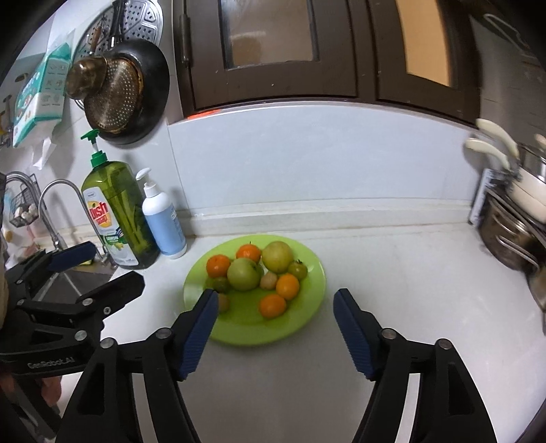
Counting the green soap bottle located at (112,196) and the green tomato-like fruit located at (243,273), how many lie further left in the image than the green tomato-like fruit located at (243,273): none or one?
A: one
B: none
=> A
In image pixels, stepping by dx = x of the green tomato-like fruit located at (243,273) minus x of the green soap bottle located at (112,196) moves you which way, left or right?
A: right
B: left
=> A
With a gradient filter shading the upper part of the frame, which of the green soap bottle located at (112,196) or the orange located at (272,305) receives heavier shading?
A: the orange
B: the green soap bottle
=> B
